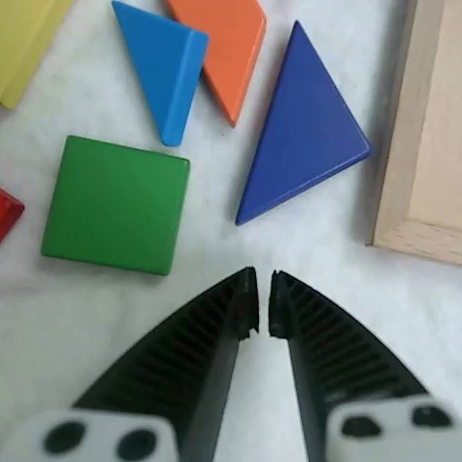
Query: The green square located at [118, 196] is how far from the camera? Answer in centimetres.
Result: about 14.4 centimetres
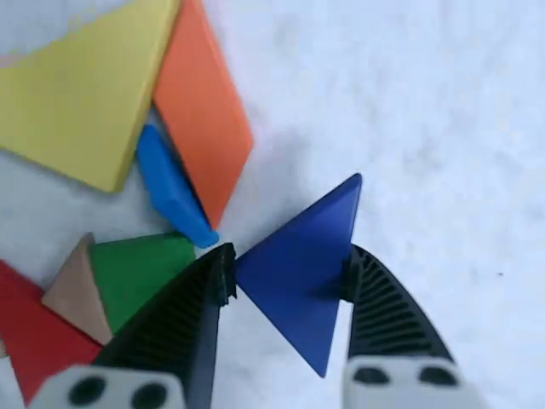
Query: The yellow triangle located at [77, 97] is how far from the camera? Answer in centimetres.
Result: about 12.4 centimetres
